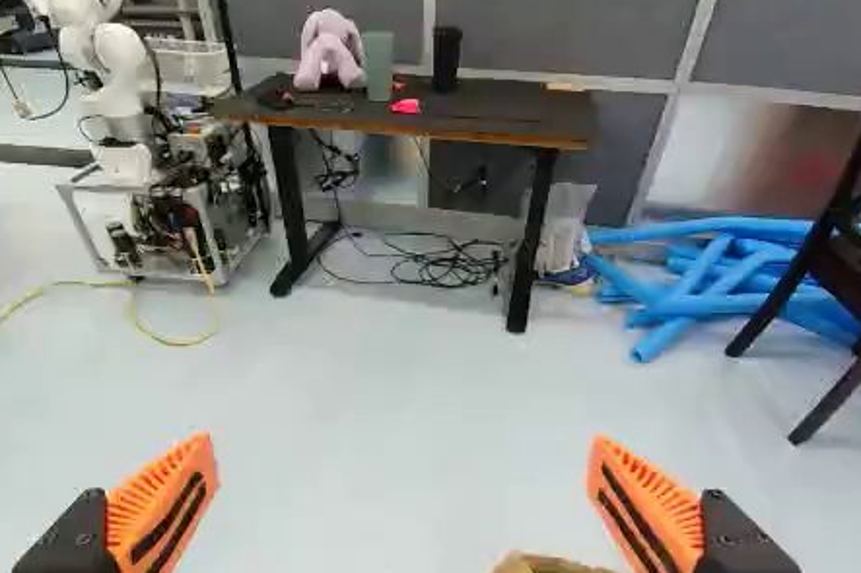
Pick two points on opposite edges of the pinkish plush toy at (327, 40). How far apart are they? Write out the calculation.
Actual span ≈ 19.9 cm
Edges: (326, 8), (329, 74)
Span in the image = sqrt((329 - 326)^2 + (74 - 8)^2) = 66 px
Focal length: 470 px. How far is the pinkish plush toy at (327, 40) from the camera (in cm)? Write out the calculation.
Distance = focal length * actual span / span in the image = 470 * 19.9 / 66 = 141.7 cm
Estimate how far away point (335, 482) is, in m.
1.135
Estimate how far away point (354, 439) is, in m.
1.229
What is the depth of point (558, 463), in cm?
117.5
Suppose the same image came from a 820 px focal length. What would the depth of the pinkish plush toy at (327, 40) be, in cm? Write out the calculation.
Distance = focal length * actual span / span in the image = 820 * 19.9 / 66 = 247.2 cm
